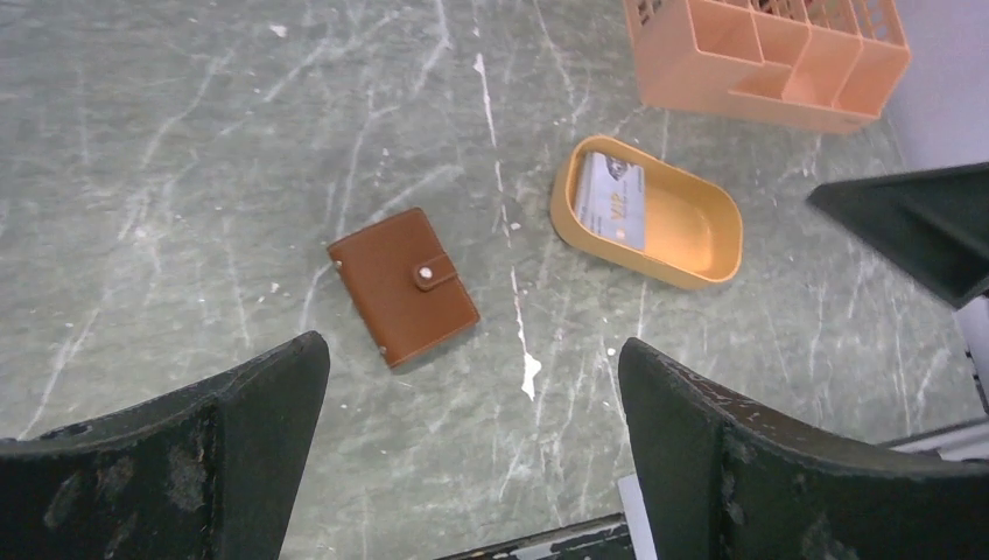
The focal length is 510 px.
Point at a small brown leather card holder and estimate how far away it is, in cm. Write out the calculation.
Pixel: (413, 303)
Opposite edges: (373, 225), (435, 345)
Span in the image = sqrt((435 - 373)**2 + (345 - 225)**2) = 135 px
Actual span ~ 10.4 cm
Distance = focal length * actual span / span in the image = 510 * 10.4 / 135 = 39.3 cm
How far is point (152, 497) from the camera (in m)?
0.072
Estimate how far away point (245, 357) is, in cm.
35.6
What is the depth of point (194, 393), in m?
0.095
